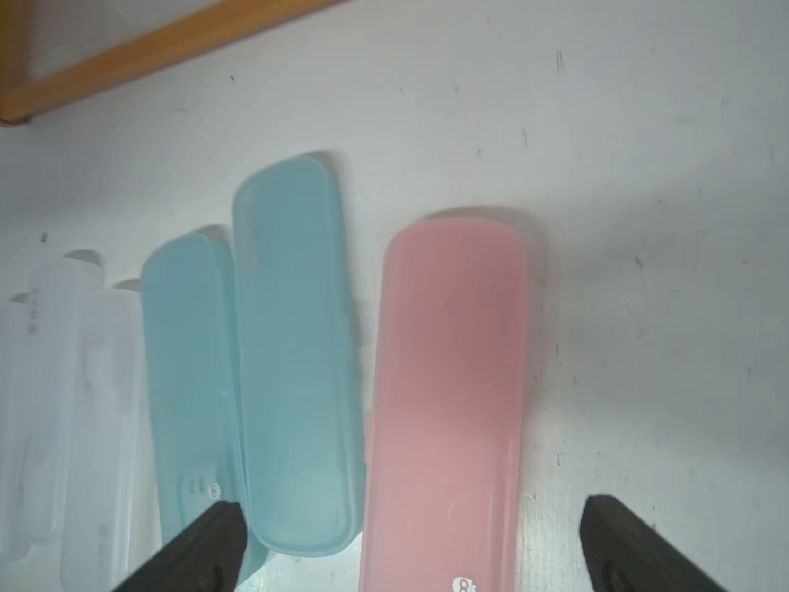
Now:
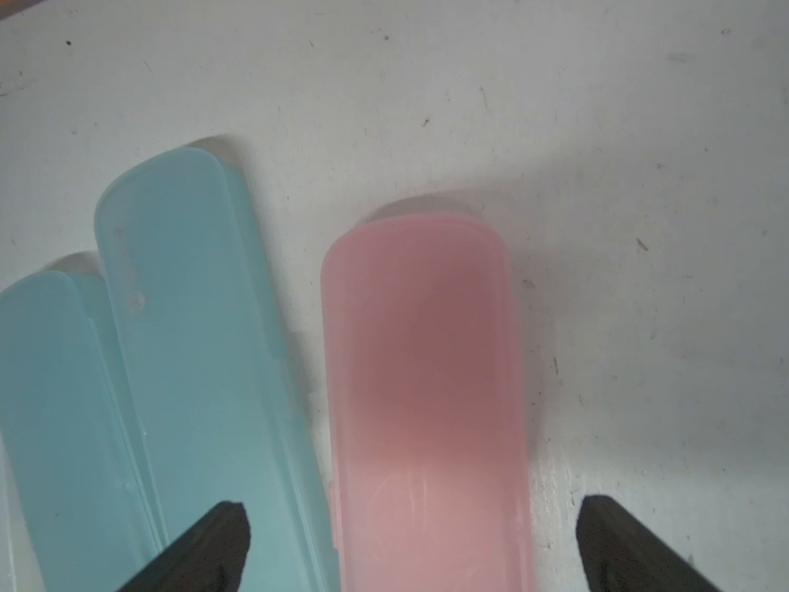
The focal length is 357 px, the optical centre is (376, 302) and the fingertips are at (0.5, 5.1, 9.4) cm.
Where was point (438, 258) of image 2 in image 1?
[473, 252]
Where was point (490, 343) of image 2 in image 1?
[504, 322]
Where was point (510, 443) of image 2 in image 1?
[510, 406]
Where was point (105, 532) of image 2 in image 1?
[204, 426]
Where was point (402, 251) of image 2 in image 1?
[447, 245]
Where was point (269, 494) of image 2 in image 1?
[324, 419]
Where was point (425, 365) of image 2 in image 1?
[453, 334]
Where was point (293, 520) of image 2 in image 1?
[338, 439]
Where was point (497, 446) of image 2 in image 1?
[499, 407]
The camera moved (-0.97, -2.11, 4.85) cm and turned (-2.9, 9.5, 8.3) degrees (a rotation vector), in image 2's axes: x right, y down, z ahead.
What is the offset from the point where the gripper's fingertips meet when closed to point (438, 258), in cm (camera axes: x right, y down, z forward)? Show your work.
In image 1: (473, 252)
Lens distortion: small
Without the rotation = (473, 252) rotated by (2.9, -9.5, -8.3) degrees = (403, 226)
Shift in x = 403 - 438 = -35 px
Pixels from centre = 403 - 376 = 27 px
Depth = (focal length * move right - pixels from centre * move ahead) / shift = (357 * (-0.97) - 27 * 4.85) / (-35) = (-346.29 - 130.95) / (-35) = -477.24 / (-35) = 13.6 cm
Right of the camera = (x - centre x) * depth / focal length = (438 - 376) * 13.6 / 357 = 2.4 cm
Down from the camera = (y - centre y) * depth / focal length = (258 - 302) * 13.6 / 357 = -1.7 cm
Offset = (right, down, depth) - fingertips = (2.4, -1.7, 13.6) - (0.5, 5.1, 9.4) = (1.9, -6.8, 4.2) cm
Is that point where the fingertips would close? no
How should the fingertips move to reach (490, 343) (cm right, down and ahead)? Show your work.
In image 1: (504, 322)
Lens distortion: small
Without the rotation = (504, 322) rotated by (2.9, -9.5, -8.3) degrees = (441, 290)
Shift in y = 290 - 343 = -53 px
Pixels from centre = 290 - 302 = -12 px
Depth = (focal length * move down - pixels from centre * move ahead) / shift = (357 * (-2.11) - (-12) * 4.85) / (-53) = (-753.27 - (-58.2)) / (-53) = -695.07 / (-53) = 13.1 cm
Right of the camera = (x - centre x) * depth / focal length = (490 - 376) * 13.1 / 357 = 4.2 cm
Down from the camera = (y - centre y) * depth / focal length = (343 - 302) * 13.1 / 357 = 1.5 cm
Offset = (right, down, depth) - fingertips = (4.2, 1.5, 13.1) - (0.5, 5.1, 9.4) = (3.7, -3.6, 3.7) cm
Is that point where the fingertips would close? no
